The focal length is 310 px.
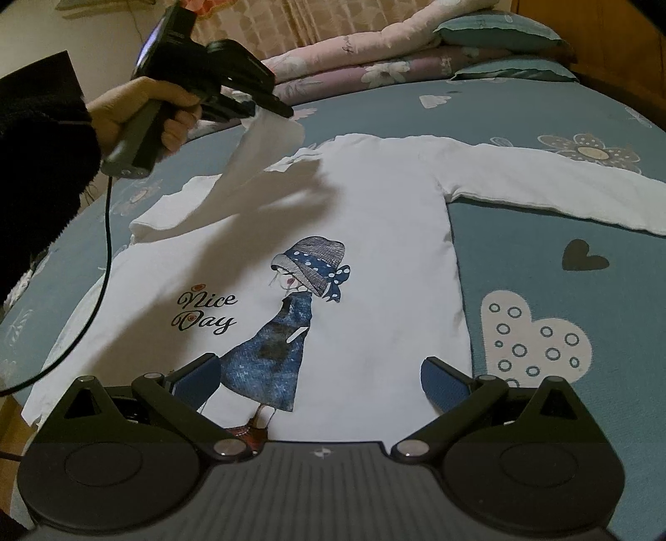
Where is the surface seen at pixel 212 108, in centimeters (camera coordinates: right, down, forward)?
(-12.2, -19.6, 28.8)

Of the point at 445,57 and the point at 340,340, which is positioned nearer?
the point at 340,340

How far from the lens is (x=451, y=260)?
7.99 inches

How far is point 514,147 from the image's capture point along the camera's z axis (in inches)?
11.76

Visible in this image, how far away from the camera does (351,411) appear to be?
0.152m

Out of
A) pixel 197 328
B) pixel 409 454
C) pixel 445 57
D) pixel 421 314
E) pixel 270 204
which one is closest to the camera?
pixel 409 454

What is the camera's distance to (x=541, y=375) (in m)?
0.130

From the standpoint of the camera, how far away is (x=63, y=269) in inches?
20.92

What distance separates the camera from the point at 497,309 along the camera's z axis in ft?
0.555

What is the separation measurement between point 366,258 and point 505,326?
0.117 metres

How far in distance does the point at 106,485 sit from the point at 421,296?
0.619 ft

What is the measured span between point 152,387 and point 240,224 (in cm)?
28.6

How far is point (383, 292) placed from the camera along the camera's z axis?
0.678 feet

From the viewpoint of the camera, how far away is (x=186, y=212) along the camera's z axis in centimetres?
44.2

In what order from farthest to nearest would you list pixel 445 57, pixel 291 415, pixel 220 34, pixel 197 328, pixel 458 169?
pixel 220 34, pixel 445 57, pixel 458 169, pixel 197 328, pixel 291 415

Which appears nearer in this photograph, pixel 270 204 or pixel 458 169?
pixel 458 169

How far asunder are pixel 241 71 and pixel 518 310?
1.019ft

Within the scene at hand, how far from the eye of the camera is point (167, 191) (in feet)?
2.019

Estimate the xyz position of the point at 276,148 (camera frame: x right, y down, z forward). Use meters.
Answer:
(-0.057, -0.168, 0.350)

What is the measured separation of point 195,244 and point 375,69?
0.866 m

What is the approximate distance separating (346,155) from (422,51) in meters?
0.740

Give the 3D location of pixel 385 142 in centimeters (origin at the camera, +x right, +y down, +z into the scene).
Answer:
(9.0, -20.4, 40.3)

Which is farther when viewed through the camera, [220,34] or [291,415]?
[220,34]
